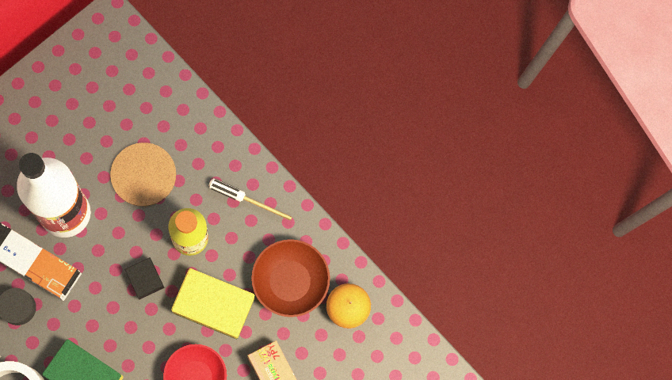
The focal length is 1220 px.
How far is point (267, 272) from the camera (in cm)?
182.0
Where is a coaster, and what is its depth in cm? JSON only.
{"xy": [143, 174], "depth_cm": 184.3}
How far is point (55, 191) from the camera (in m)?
1.612
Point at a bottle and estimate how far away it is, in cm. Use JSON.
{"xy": [52, 195], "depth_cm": 161.4}
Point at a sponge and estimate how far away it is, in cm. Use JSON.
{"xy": [213, 303], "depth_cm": 177.6}
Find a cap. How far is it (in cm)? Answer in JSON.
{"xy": [17, 306], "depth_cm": 176.0}
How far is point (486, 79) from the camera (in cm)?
265.0
